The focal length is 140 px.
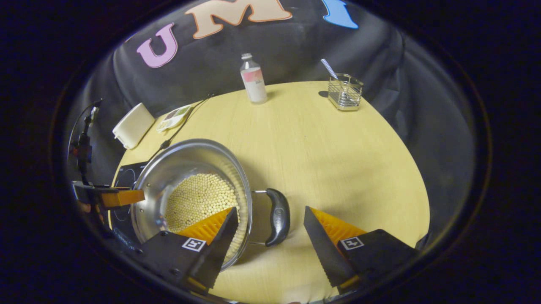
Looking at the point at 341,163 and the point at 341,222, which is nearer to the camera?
the point at 341,222

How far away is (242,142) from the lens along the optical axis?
0.322 m

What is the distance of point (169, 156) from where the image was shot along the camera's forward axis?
229 mm

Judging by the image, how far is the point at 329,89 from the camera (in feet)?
1.142

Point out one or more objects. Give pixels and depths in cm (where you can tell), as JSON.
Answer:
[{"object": "wire basket", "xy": [345, 92]}, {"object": "cooktop", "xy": [127, 171]}, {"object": "pot", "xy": [190, 190], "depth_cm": 24.5}, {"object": "bottle", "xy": [252, 79], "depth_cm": 34.1}]

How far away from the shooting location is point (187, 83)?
474 mm

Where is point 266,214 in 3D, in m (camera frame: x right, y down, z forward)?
(-0.006, 0.108, 0.204)

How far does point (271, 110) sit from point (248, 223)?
1.147 ft

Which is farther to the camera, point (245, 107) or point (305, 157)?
point (245, 107)

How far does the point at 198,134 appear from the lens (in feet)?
1.245

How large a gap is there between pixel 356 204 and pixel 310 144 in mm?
167

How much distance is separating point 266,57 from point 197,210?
1.971 ft

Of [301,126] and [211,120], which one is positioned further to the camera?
[211,120]

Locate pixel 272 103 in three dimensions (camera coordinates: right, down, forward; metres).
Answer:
(0.007, -0.194, 0.415)

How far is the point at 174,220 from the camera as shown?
20.2cm

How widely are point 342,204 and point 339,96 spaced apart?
0.305m

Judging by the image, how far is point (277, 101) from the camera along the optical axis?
416mm

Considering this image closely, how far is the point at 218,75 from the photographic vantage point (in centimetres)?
47.1
